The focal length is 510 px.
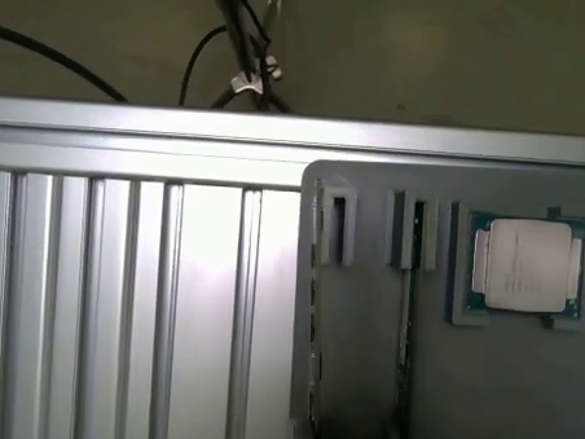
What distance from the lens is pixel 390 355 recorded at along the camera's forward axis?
0.246 meters

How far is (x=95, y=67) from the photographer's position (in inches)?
43.63

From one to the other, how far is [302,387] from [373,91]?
3.134 feet

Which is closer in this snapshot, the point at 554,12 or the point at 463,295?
the point at 463,295

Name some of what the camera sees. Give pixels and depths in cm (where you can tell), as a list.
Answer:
- ram (313, 342)
- ribbed metal table (121, 342): 25.5 cm
- grey parts tray (535, 421): 24.6 cm
- processor chip (529, 266): 23.5 cm

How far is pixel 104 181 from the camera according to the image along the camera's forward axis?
10.12 inches

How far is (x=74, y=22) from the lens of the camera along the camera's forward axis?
3.655 ft

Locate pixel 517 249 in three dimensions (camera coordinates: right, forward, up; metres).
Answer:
(0.103, 0.235, -0.014)

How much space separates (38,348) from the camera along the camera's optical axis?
0.831 feet

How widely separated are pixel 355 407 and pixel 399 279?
66 millimetres

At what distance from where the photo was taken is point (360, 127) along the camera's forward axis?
0.257m

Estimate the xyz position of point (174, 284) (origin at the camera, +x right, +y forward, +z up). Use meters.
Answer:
(-0.060, 0.257, -0.033)

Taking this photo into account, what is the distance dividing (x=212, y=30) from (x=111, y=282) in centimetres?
96.7

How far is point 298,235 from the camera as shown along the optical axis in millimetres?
255

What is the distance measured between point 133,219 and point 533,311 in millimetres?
199

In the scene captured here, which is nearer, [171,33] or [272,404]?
[272,404]

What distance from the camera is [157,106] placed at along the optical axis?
0.844 ft

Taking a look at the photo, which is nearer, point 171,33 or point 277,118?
point 277,118
